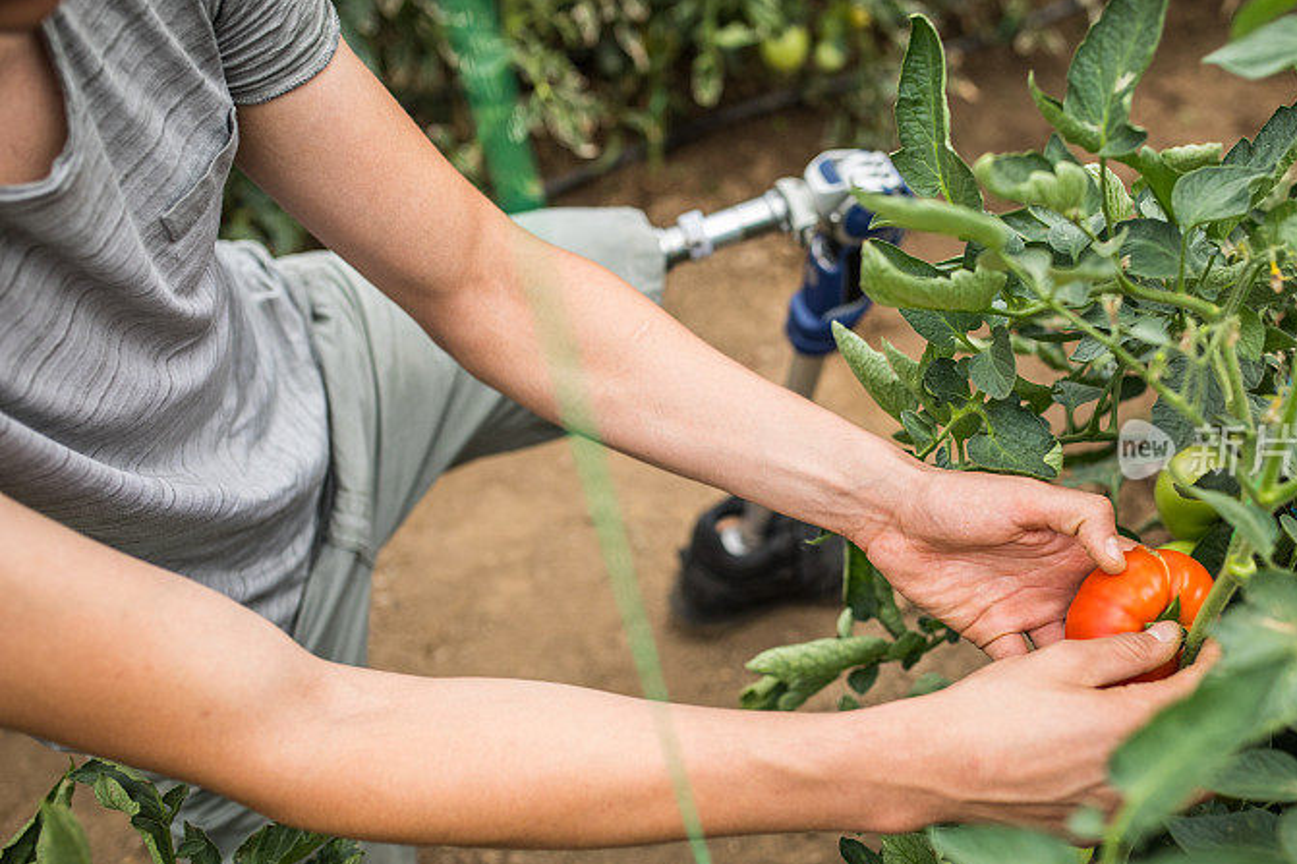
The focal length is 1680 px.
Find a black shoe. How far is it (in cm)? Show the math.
Pixel: (752, 569)
Endpoints: (677, 580), (843, 555)
Apparent span = √((843 - 677)² + (580 - 555)²) = 168 px
True span ≈ 16.8 cm
Depth = focal length × true span / apparent span = 1680 × 16.8 / 168 = 168.0 cm
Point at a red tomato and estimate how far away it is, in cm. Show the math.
Pixel: (1139, 598)
Endpoints: (1064, 627), (1207, 573)
Apparent span = √((1207 - 1064)² + (627 - 573)²) = 153 px
True span ≈ 8.1 cm
Depth = focal length × true span / apparent span = 1680 × 8.1 / 153 = 88.9 cm
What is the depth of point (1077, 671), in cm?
84.2
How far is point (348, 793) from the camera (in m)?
0.849
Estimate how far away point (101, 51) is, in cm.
90.7
